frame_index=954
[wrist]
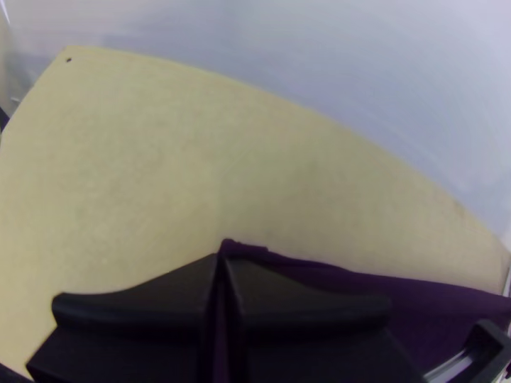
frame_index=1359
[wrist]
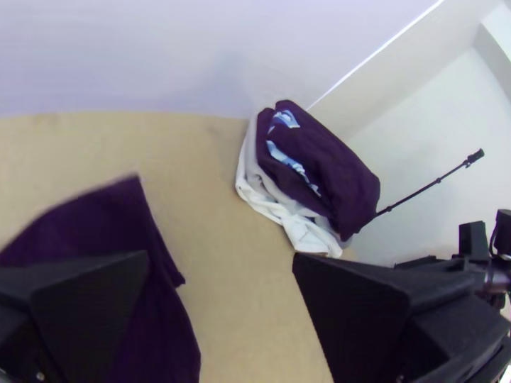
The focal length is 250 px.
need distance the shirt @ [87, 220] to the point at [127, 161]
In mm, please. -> Approximately 110 mm.
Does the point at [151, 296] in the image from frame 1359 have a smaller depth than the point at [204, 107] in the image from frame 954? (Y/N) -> N.
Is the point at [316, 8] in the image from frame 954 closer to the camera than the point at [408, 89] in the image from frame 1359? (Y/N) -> Y.
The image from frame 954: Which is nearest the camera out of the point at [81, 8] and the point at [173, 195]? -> The point at [173, 195].
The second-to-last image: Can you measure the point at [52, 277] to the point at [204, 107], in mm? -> Approximately 192 mm.
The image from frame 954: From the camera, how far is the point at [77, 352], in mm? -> Approximately 28 mm.
